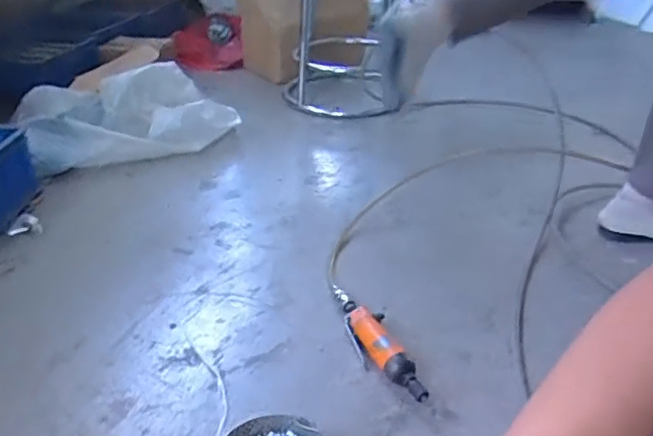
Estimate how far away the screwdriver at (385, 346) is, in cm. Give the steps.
Edge pixels: (332, 286), (426, 399)
Physical span across the line of sight ~ 20.8 cm
Span in pixels = sqrt((426 - 332)**2 + (399 - 286)**2) = 147 px
Focal length ~ 560 px
Depth = focal length * physical span / span in pixels = 560 * 20.8 / 147 = 79.2 cm
